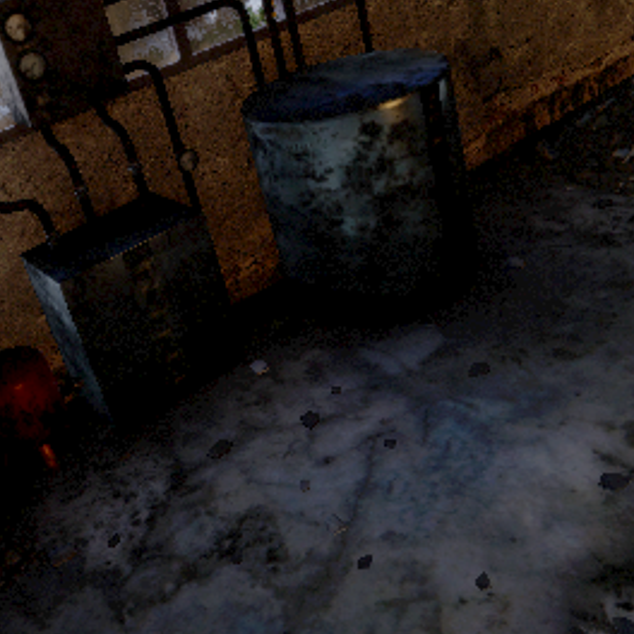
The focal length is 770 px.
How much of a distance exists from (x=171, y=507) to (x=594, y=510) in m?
2.94

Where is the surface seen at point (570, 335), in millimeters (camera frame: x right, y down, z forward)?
(2078, 104, 6883)

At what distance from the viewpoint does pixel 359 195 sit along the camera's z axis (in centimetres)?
679

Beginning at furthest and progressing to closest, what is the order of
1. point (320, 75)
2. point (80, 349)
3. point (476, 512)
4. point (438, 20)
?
point (438, 20)
point (320, 75)
point (80, 349)
point (476, 512)

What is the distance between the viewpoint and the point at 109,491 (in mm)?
6298

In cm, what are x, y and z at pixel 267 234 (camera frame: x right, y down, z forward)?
(-58, -94, 842)

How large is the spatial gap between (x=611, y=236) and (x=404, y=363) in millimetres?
2726

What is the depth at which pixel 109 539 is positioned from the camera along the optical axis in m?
5.86

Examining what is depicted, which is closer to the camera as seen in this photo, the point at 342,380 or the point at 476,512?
the point at 476,512

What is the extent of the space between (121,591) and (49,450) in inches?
66.4

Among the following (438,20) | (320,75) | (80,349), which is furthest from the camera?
(438,20)

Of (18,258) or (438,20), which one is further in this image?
(438,20)

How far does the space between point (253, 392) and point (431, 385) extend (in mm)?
1560

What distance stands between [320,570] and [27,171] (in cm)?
408

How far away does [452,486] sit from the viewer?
570 centimetres

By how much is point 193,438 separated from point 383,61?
4057 millimetres

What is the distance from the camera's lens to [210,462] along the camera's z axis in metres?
6.37

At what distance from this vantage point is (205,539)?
18.7 feet

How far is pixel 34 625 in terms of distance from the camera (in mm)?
5312

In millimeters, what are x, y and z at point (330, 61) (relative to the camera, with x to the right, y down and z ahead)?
(116, -2749, 8015)

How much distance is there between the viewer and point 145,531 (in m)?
5.85

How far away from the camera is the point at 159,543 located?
18.8 feet

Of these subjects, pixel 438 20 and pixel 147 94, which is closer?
pixel 147 94
